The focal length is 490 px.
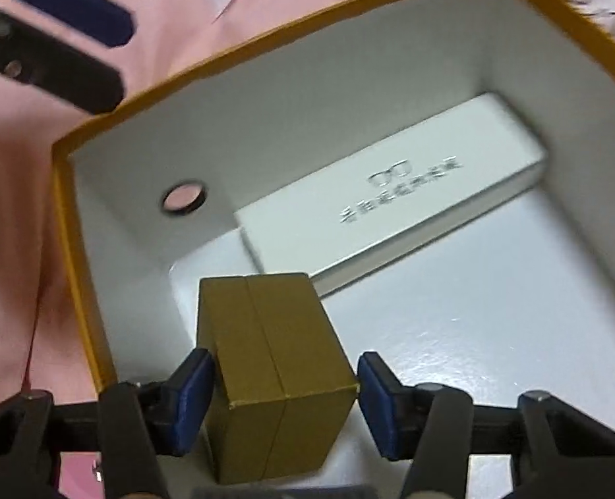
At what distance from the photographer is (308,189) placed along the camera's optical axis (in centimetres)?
25.6

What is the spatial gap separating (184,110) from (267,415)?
4.83 inches

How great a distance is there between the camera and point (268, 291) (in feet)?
0.524

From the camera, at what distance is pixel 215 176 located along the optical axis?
229mm

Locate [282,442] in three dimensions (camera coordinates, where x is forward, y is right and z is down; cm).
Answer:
(14.5, -0.7, 6.0)

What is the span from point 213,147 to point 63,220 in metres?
0.080

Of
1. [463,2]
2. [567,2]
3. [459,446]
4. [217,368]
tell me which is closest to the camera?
[459,446]

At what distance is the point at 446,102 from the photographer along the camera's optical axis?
0.870 feet

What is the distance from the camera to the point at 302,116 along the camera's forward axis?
0.225 m

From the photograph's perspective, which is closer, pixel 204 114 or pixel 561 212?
pixel 204 114

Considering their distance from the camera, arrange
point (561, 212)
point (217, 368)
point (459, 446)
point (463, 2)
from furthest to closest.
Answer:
point (561, 212) → point (463, 2) → point (217, 368) → point (459, 446)

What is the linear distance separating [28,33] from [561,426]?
16.8cm

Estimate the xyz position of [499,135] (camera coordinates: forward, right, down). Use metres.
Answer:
(0.246, 0.103, -0.060)

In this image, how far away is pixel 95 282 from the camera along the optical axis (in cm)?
16.0

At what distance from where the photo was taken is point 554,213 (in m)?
0.248

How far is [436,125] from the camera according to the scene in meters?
0.257

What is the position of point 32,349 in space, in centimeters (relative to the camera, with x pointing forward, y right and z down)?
(26.6, -16.8, 6.2)

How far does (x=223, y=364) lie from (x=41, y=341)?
7.59 inches

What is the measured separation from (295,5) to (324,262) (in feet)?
0.635

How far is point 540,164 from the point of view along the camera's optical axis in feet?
0.782

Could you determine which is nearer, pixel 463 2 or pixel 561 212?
pixel 463 2

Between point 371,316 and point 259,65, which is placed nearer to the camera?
point 259,65
